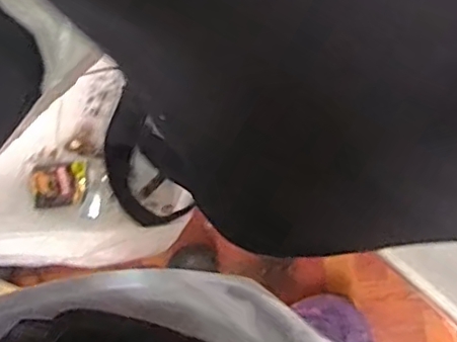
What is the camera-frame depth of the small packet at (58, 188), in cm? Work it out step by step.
Opposite edges: (28, 184), (87, 184)
Actual span across the line of sight ≈ 10.7 cm
Apparent span = 87 - 28 = 59 px
Focal length ≈ 590 px
Depth = focal length × actual span / apparent span = 590 × 10.7 / 59 = 107.0 cm
